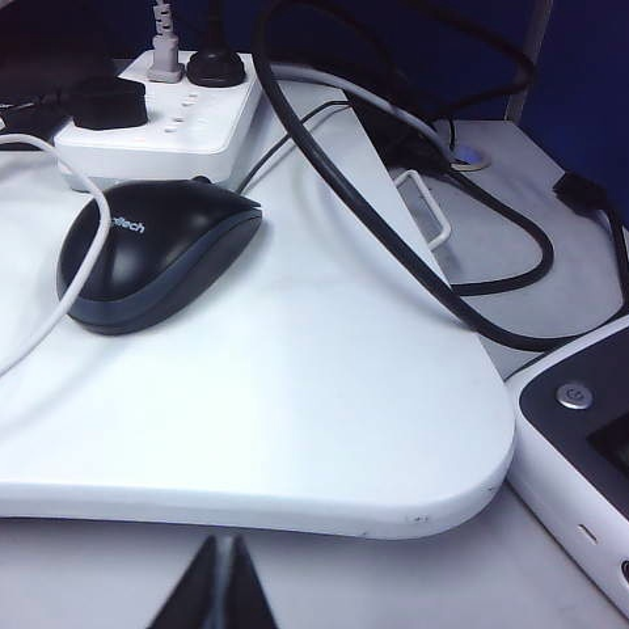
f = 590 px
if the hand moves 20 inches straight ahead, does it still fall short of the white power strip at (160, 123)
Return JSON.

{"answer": false}

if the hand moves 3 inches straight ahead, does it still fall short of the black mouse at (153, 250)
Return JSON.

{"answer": true}

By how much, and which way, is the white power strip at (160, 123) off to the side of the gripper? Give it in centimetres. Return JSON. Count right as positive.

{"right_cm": -6.5}

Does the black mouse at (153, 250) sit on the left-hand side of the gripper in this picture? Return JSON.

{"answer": true}

